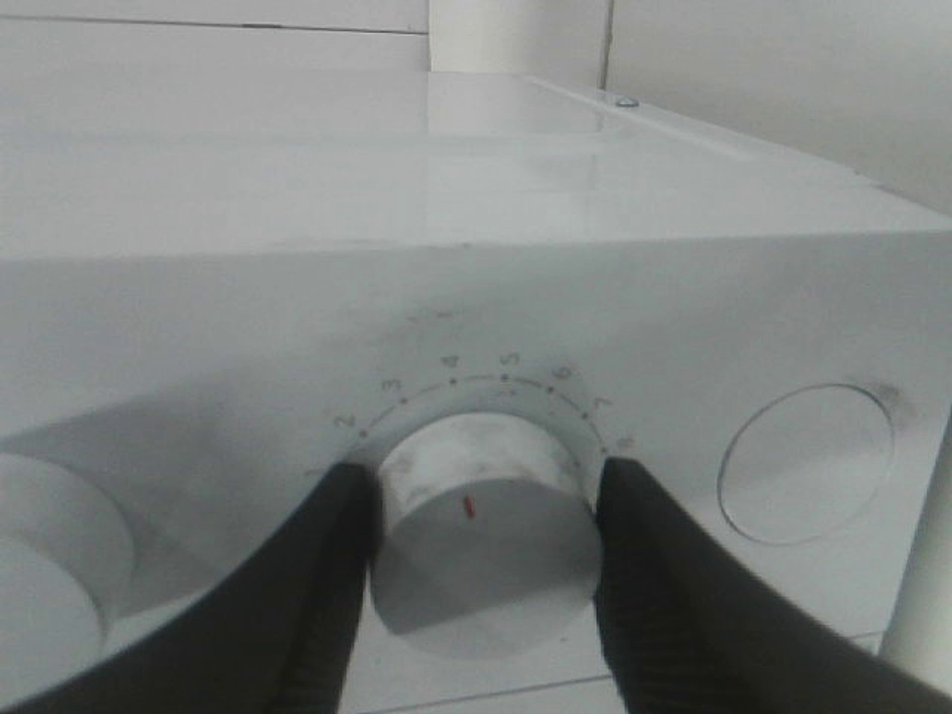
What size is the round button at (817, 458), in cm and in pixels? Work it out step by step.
Physical span ≈ 3.4 cm
Opposite edges: (724, 510), (889, 418)
Span in the image = √((889 − 724)² + (510 − 418)²) = 189 px
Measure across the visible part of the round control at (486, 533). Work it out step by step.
Physical span ≈ 3.7 cm
Opposite edges: (486, 414), (486, 656)
Span in the image = 656 − 414 = 242 px
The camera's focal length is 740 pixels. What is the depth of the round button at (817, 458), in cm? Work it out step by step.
Depth = focal length × physical span / span in the image = 740 × 3.4 / 189 = 13.3 cm
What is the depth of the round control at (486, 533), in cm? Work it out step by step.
Depth = focal length × physical span / span in the image = 740 × 3.7 / 242 = 11.3 cm
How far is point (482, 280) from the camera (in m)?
0.112
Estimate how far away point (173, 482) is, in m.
0.115
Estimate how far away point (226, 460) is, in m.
0.116
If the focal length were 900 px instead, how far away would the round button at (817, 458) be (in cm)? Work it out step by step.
Depth = focal length × physical span / span in the image = 900 × 3.4 / 189 = 16.2 cm
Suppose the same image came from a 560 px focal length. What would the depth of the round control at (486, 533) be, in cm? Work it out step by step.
Depth = focal length × physical span / span in the image = 560 × 3.7 / 242 = 8.6 cm
